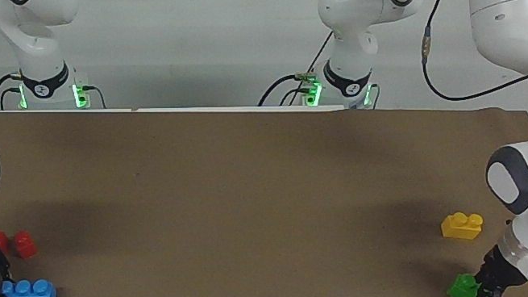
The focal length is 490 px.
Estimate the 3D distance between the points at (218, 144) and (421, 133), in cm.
50.1
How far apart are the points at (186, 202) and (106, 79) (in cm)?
104.6
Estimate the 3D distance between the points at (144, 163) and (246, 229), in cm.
28.8
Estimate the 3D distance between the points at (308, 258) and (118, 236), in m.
0.395
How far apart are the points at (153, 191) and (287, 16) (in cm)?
100.2
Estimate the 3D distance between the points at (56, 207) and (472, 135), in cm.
100.1
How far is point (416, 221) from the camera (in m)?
1.059
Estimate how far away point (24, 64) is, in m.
1.226
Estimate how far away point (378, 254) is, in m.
1.015
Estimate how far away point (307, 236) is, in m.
1.040
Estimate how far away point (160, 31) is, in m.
1.772
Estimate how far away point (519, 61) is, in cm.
76.6
